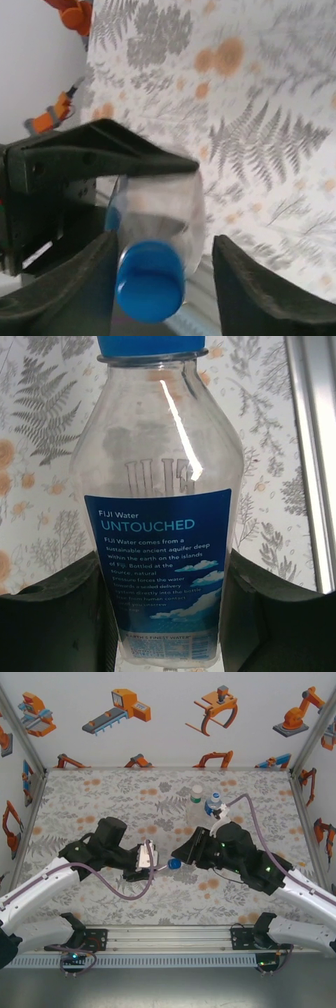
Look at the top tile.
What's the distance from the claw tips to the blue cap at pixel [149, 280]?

18 millimeters

